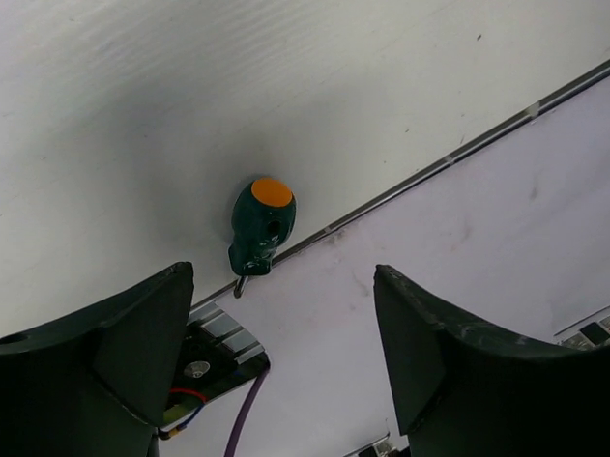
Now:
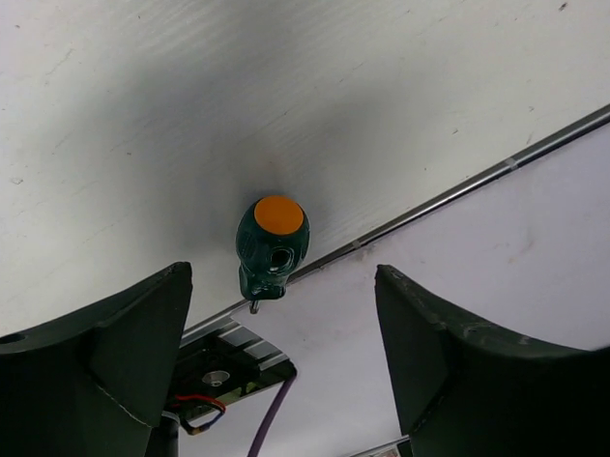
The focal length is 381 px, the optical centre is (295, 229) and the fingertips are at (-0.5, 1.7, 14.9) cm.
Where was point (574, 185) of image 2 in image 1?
[497, 180]
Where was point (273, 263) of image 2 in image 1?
[266, 234]
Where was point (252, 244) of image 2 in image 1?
[248, 217]
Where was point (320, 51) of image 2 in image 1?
[306, 58]
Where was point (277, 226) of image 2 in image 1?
[272, 200]
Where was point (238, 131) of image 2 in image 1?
[238, 121]
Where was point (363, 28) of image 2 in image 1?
[339, 42]
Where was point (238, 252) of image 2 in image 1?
[234, 227]
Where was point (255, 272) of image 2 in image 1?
[249, 246]
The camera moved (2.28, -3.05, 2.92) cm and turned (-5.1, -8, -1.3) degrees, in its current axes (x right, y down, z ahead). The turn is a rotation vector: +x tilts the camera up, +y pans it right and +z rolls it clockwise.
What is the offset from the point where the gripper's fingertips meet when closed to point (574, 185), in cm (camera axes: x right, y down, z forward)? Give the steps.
Match in image 1: (497, 180)
Lens distortion: small
Corrected for the turn = (497, 180) rotated by (5.1, 8, 1.3) degrees = (577, 145)
Shift in y = 145 - 185 = -40 px
Pixels from centre = 145 - 229 = -84 px
Depth = (focal length * move down - pixels from centre * move ahead) / shift = (381 * (-3.05) - (-84) * 2.92) / (-40) = (-1162.05 - (-245.28)) / (-40) = -916.77 / (-40) = 22.9 cm
Right of the camera ~ 17.1 cm
Down from the camera ~ -2.7 cm
From the fingertips = (right, down, depth) - fingertips = (17.1, -2.7, 22.9) - (-0.5, 1.7, 14.9) = (17.6, -4.4, 8.0) cm
Between the fingers? no
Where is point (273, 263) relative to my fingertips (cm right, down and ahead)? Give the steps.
Match in image 1: (266, 234)
Lens distortion: small
Corrected for the turn = (266, 234) rotated by (5.1, 8, 1.3) degrees = (320, 200)
Shift in y = 200 - 263 = -63 px
Pixels from centre = 200 - 229 = -29 px
Depth = (focal length * move down - pixels from centre * move ahead) / shift = (381 * (-3.05) - (-29) * 2.92) / (-63) = (-1162.05 - (-84.68)) / (-63) = -1077.37 / (-63) = 17.1 cm
Right of the camera = (x - centre x) * depth / focal length = (273 - 295) * 17.1 / 381 = -1.0 cm
Down from the camera = (y - centre y) * depth / focal length = (263 - 229) * 17.1 / 381 = 1.5 cm
From the fingertips = (right, down, depth) - fingertips = (-1.0, 1.5, 17.1) - (-0.5, 1.7, 14.9) = (-0.5, -0.2, 2.2) cm
Between the fingers? maybe
